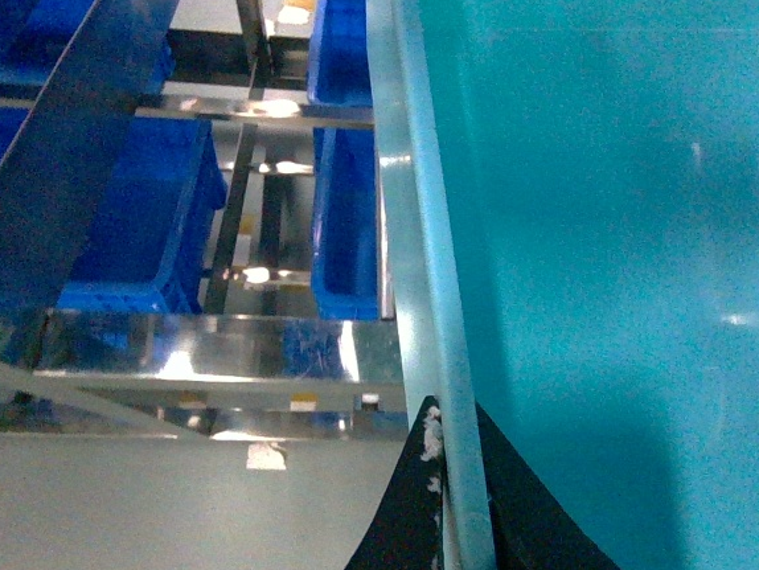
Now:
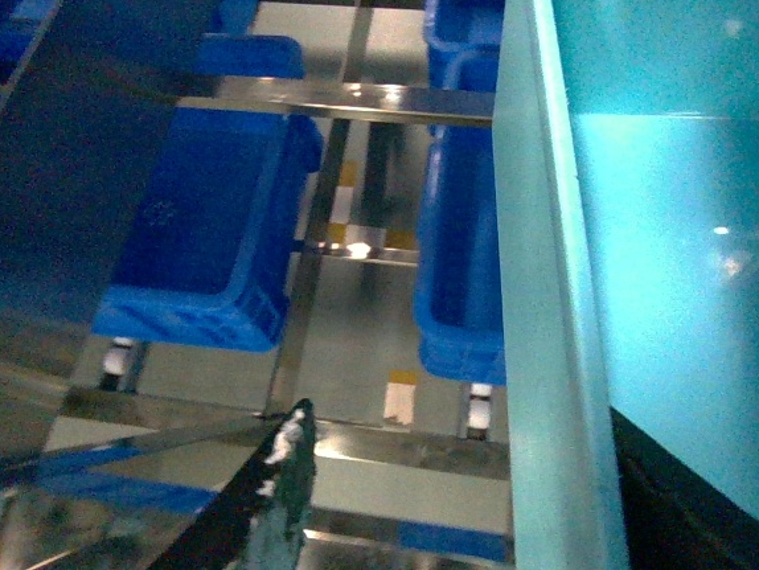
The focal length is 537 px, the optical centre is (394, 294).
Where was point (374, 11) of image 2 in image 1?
[265, 90]
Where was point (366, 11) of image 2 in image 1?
[258, 90]
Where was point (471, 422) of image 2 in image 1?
[365, 399]
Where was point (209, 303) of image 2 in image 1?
[143, 289]
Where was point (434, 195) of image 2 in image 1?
[323, 210]
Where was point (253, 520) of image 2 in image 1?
on the gripper
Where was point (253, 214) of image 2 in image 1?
[174, 227]
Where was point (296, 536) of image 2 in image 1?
on the gripper
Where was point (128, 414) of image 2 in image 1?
[46, 419]
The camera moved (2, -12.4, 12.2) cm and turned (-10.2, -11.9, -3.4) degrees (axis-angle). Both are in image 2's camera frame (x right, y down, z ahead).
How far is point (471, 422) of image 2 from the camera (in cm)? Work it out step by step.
In image 1: (365, 399)
Lens distortion: small
Corrected for the turn = (365, 399) rotated by (10.2, 11.9, 3.4) degrees = (474, 304)
Shift in y = 304 - 422 = -118 px
Pixels from centre = 304 - 294 = 10 px
Depth = (focal length · move down - pixels from centre · move ahead) / shift = (537 · (-12.4) - 10 · 12.2) / (-118) = (-6658.8 - 122) / (-118) = -6780.8 / (-118) = 57.5 cm
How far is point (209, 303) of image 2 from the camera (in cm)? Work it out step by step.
In image 1: (143, 289)
Lens distortion: small
Corrected for the turn = (143, 289) rotated by (10.2, 11.9, 3.4) degrees = (269, 185)
Shift in y = 185 - 303 = -118 px
Pixels from centre = 185 - 294 = -109 px
Depth = (focal length · move down - pixels from centre · move ahead) / shift = (537 · (-12.4) - (-109) · 12.2) / (-118) = (-6658.8 - (-1329.8)) / (-118) = -5329 / (-118) = 45.2 cm
